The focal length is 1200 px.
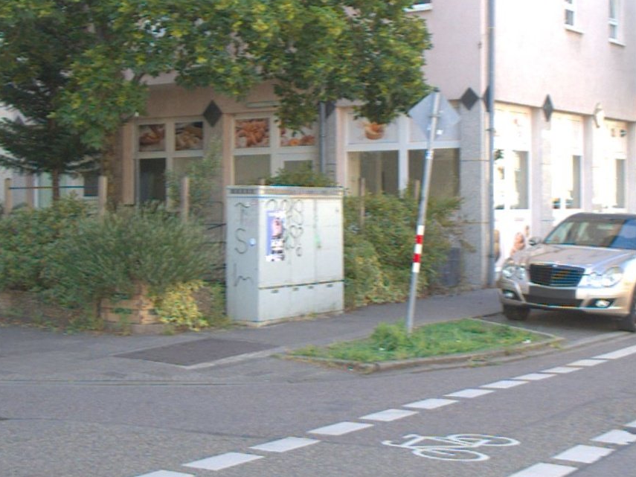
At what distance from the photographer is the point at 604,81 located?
26.0 meters

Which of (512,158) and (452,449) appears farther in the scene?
(512,158)

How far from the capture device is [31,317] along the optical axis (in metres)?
15.1

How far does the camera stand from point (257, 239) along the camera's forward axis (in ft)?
48.1

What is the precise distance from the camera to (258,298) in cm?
1471

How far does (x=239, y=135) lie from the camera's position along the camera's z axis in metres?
24.6

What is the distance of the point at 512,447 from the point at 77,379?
477 centimetres

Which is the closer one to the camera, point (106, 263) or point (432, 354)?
point (432, 354)

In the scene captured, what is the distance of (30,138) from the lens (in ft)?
79.2

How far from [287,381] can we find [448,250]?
29.4 feet

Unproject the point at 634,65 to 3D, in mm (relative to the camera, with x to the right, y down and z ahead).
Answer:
(7172, -3763, 27491)

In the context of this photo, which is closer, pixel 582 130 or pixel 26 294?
pixel 26 294

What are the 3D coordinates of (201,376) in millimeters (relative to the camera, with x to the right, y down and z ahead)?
(-1080, 1216, 11183)

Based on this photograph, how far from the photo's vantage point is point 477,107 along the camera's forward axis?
21280 millimetres

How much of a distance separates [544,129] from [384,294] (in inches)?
277

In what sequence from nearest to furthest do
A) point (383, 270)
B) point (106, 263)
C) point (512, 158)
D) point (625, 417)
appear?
1. point (625, 417)
2. point (106, 263)
3. point (383, 270)
4. point (512, 158)

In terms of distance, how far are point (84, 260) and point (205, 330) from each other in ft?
5.35

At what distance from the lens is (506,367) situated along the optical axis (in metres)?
11.9

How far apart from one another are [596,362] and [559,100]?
1254 cm

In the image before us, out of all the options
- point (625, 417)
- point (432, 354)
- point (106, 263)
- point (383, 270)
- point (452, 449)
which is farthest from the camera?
point (383, 270)

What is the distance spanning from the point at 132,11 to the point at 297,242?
11.9ft

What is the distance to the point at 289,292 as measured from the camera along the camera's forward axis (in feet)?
49.8

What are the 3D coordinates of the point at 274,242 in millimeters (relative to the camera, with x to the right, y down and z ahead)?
(-534, 51, 14880)
